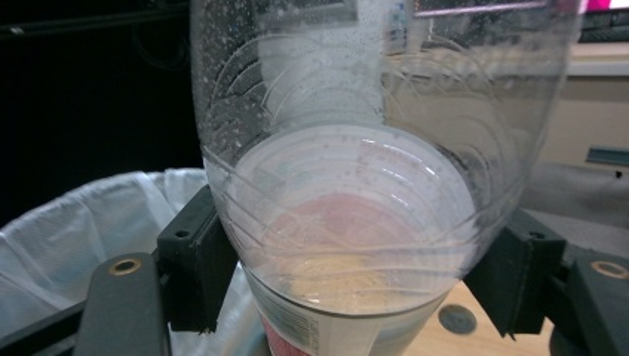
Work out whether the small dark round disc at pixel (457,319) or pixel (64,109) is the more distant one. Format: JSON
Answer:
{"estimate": "pixel (64,109)"}
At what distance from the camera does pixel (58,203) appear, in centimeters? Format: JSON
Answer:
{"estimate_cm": 31}
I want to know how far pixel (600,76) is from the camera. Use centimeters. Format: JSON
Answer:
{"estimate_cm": 110}
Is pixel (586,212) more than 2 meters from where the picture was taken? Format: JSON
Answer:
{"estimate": false}
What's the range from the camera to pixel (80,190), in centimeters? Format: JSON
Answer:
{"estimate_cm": 32}
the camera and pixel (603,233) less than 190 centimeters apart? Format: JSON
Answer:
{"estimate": true}
